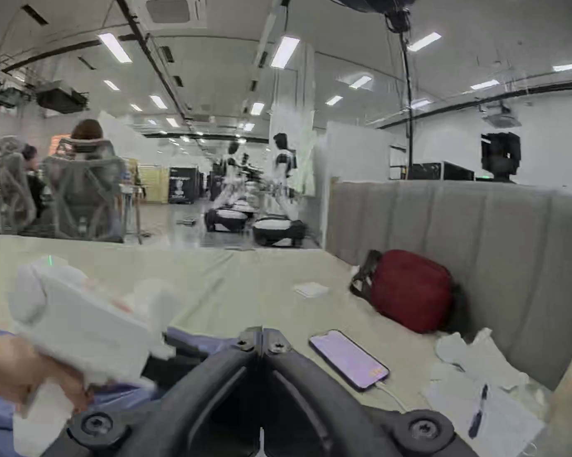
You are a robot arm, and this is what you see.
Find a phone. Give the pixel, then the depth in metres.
348,359, 0.372 metres
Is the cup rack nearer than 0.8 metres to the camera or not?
I can't tell, because I don't see any cup rack.
